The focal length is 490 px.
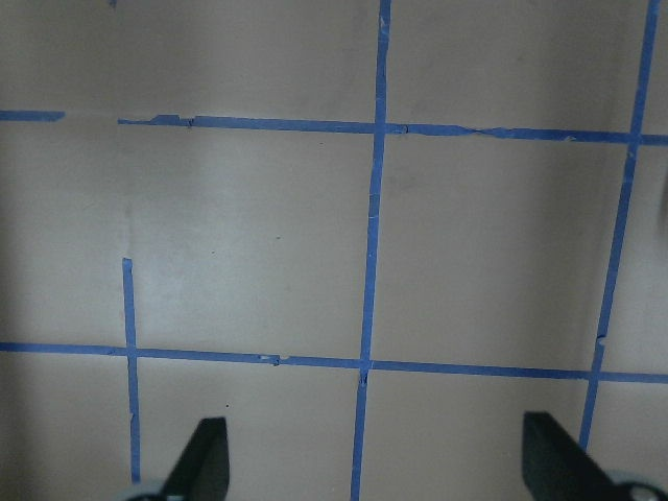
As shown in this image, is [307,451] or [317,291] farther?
[307,451]

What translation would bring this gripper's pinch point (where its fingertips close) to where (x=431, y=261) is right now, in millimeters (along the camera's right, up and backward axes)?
(83, 47, -322)

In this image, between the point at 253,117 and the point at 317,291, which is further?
the point at 317,291

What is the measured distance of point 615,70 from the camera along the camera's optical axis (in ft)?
1.446

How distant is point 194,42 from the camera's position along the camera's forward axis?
446 mm

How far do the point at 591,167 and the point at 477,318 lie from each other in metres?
0.181

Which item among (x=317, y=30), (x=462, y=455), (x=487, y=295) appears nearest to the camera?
(x=317, y=30)

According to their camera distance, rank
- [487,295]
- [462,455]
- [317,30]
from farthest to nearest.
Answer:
[462,455] → [487,295] → [317,30]

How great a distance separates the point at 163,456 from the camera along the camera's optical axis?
536 millimetres

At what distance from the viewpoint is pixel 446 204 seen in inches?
18.51

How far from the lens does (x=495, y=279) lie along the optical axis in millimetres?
484

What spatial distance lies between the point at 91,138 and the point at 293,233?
21.4 cm

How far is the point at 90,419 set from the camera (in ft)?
1.735

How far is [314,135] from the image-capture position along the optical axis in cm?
46.0

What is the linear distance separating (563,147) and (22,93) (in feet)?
1.688

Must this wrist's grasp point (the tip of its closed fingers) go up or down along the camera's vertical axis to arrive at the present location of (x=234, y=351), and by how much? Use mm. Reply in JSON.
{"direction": "down", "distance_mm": 48}

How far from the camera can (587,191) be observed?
18.25 inches

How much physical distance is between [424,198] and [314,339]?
0.181 metres

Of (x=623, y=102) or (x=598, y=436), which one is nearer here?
(x=623, y=102)

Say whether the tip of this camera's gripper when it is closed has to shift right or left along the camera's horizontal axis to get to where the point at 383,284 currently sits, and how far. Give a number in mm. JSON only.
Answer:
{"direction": "right", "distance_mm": 36}

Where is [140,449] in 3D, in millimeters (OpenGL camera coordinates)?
(-216, -219, -535)

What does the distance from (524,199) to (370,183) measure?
0.149 meters

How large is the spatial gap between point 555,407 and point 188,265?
40.9 cm

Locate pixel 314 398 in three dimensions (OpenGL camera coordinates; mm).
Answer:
(-23, -157, -516)

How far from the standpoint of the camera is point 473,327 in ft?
1.624

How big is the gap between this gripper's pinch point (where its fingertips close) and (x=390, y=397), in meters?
0.369

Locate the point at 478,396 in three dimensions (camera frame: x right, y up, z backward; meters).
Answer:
(0.149, -0.153, -0.510)
